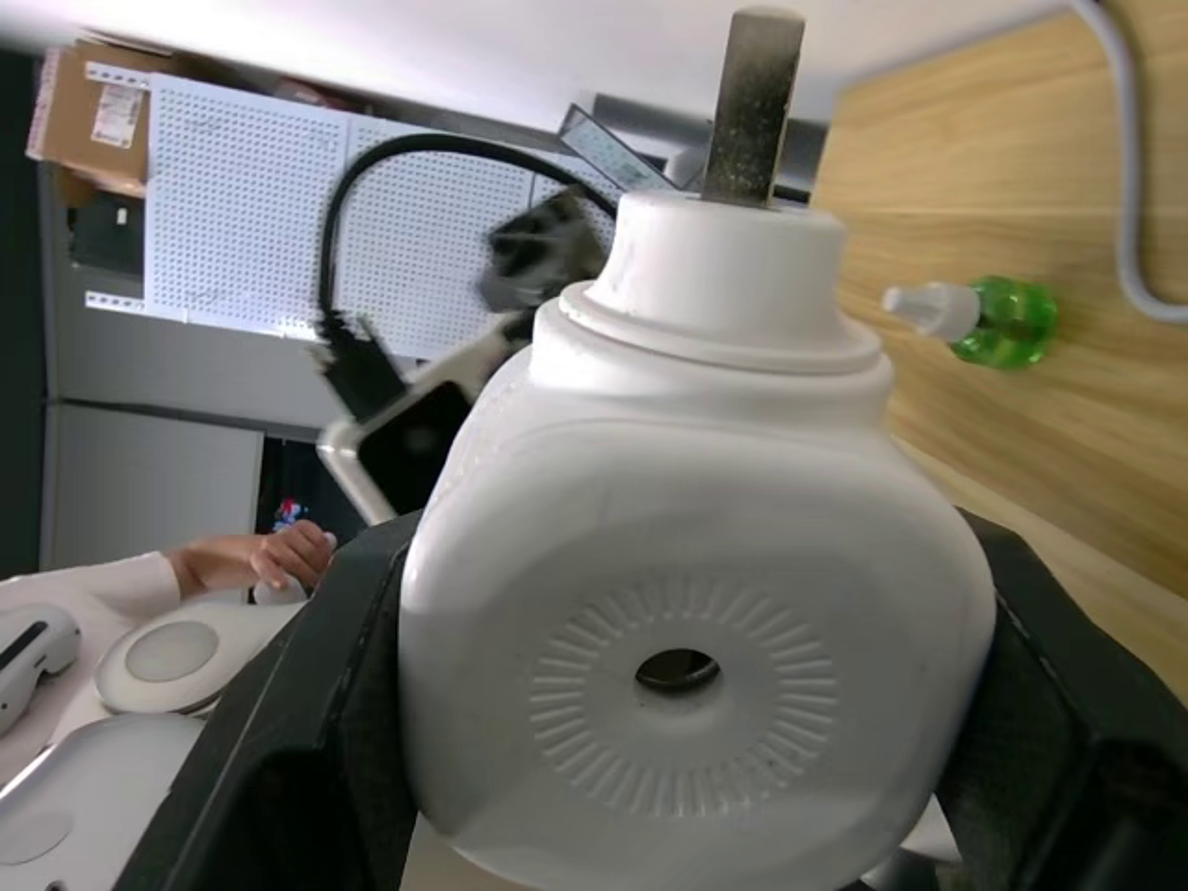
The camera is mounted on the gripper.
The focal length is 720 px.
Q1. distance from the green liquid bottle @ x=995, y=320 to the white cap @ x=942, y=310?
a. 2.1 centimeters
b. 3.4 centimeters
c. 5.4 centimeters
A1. b

